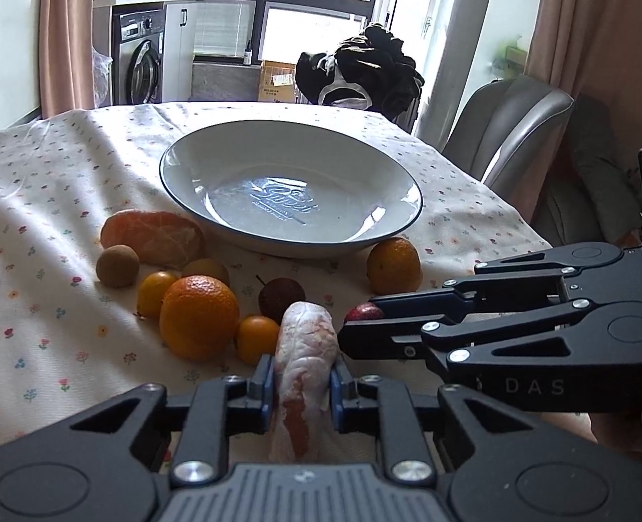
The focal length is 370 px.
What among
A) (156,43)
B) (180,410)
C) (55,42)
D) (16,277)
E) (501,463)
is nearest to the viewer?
(501,463)

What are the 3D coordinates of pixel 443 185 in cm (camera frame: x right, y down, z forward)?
(14.3, -8.8, 41.1)

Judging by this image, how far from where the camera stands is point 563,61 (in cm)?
90.2

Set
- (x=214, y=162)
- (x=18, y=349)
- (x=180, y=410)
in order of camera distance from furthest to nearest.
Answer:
(x=214, y=162) → (x=18, y=349) → (x=180, y=410)

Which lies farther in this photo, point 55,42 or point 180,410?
point 55,42

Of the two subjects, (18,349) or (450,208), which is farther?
(450,208)

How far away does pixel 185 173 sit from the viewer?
27.1 cm

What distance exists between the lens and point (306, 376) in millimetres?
124

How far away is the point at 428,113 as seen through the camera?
1.280m

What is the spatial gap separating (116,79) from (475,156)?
59.01 inches

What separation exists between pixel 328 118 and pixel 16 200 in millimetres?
419

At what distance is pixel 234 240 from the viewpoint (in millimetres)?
214

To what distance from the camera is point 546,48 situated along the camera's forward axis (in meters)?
0.910

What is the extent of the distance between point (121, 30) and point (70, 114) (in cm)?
123.2

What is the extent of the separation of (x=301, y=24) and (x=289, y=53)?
0.843ft

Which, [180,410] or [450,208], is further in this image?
[450,208]

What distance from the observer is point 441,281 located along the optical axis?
268 mm

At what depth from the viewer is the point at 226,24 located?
2.331 metres

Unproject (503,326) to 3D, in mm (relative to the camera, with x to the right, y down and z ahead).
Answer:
(65, 23, 119)

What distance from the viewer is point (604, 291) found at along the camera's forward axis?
0.121 metres

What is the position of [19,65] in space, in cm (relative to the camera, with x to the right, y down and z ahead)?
(-84.8, -57.5, 68.5)

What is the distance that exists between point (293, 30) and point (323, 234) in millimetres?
2742

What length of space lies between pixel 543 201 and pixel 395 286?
129.6 centimetres
